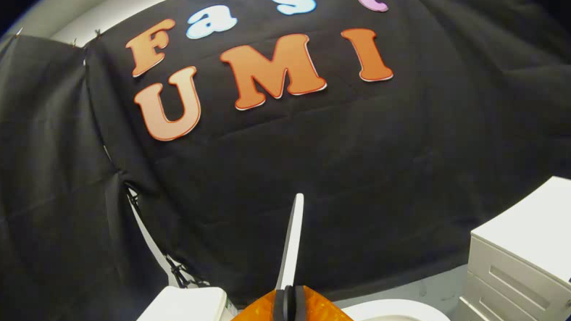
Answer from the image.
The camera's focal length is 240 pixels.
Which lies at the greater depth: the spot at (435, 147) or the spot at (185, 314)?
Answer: The spot at (435, 147)
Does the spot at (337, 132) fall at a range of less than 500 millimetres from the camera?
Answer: No
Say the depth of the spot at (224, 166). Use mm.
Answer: 1065 millimetres
